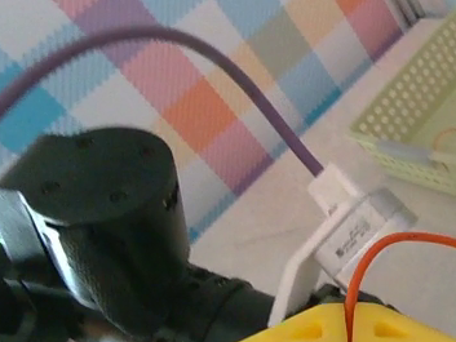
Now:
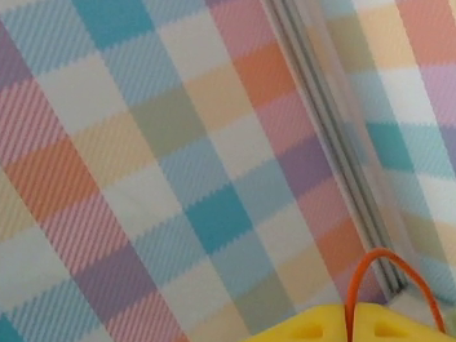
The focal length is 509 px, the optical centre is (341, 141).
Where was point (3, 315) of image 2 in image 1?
[14, 64]
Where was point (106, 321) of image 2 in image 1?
[121, 66]
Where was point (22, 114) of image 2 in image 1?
out of view
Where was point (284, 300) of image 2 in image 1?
[299, 39]
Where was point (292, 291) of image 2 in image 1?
[306, 29]
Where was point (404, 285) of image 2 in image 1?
[422, 17]
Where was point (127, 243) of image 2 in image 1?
out of view
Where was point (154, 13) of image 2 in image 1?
out of view
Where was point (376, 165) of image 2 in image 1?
out of view
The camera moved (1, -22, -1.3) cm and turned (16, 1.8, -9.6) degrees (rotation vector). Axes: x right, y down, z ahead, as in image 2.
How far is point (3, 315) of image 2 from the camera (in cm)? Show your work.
Same point in image 1: (14, 64)
Lens distortion: too large to triangulate
Depth: about 66.0 cm
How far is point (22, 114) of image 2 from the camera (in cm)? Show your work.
Same point in image 1: out of view, so can't triangulate
Depth: about 66.1 cm
